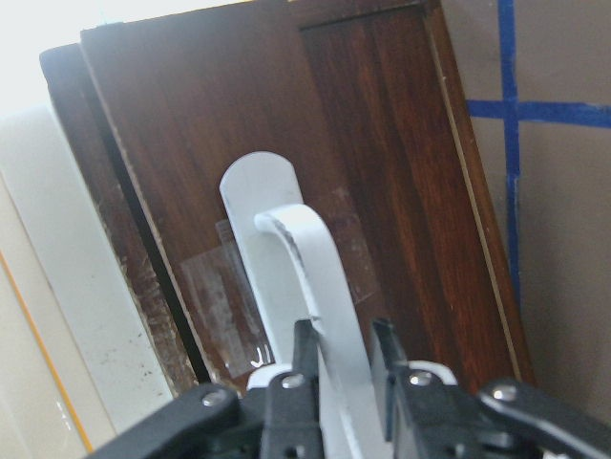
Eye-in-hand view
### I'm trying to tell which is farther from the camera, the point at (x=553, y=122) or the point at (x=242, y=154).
Farther: the point at (x=553, y=122)

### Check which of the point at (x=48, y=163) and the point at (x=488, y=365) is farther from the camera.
the point at (x=488, y=365)

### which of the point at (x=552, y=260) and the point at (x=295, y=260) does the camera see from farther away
The point at (x=552, y=260) is the more distant one.

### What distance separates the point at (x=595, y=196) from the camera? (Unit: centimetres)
I'd estimate 20.9 centimeters.

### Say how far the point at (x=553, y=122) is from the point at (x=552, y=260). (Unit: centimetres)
Around 7.8 centimeters.

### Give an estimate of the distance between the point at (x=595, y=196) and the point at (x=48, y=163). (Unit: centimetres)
~25.3 centimeters

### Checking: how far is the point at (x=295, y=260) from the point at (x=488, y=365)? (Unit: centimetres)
Looks like 19.4 centimeters.

